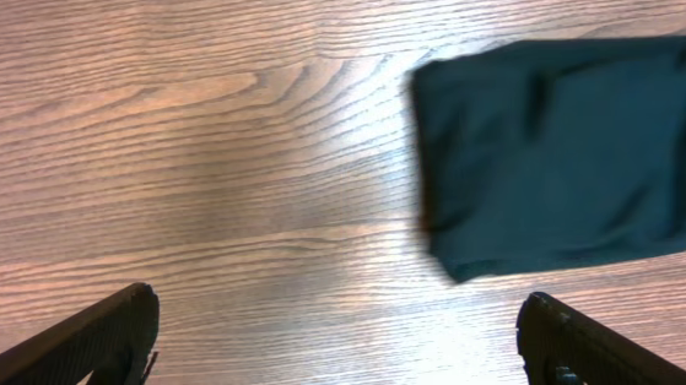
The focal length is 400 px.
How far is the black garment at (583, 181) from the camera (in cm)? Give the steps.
True span ≈ 17.3 cm
Endpoints: (570, 41), (591, 264)
Span in pixels = √((591 - 570)² + (264 - 41)²) = 224 px
Depth = focal length × true span / span in pixels = 400 × 17.3 / 224 = 30.9 cm
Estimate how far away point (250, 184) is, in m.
0.302
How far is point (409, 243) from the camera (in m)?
0.308
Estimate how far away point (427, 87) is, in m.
0.298
